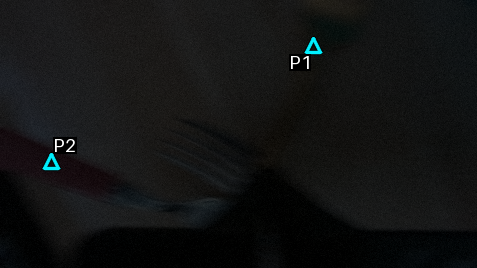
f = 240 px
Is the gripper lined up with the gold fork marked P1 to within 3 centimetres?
Nope
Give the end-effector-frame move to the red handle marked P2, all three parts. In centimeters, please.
Left: 7.6 centimetres, then up: 1.9 centimetres, then back: 2.2 centimetres
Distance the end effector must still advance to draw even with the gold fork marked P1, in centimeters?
Around 1.2 centimetres
